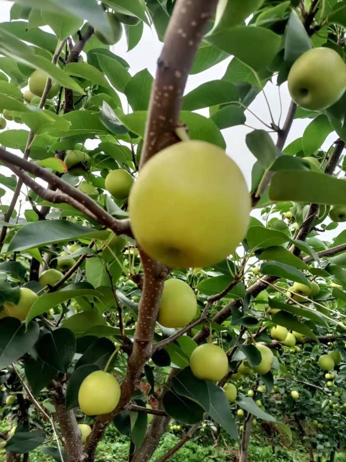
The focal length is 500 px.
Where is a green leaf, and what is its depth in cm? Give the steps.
Pixel: (47, 234)
Opposite edges: (11, 241), (94, 230)
Span in pixels = sqrt((94 - 11)^2 + (241 - 230)^2) = 84 px
True span: about 9.2 cm
Depth = focal length * true span / span in pixels = 500 * 9.2 / 84 = 54.8 cm
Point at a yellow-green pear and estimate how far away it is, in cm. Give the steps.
Pixel: (189, 205)
Opposite edges: (175, 267), (204, 142)
Span in pixels = sqrt((204 - 175)^2 + (267 - 142)^2) = 128 px
True span: about 8.2 cm
Depth = focal length * true span / span in pixels = 500 * 8.2 / 128 = 32.0 cm
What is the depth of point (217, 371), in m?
0.696
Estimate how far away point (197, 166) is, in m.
0.317
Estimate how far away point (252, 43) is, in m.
0.444
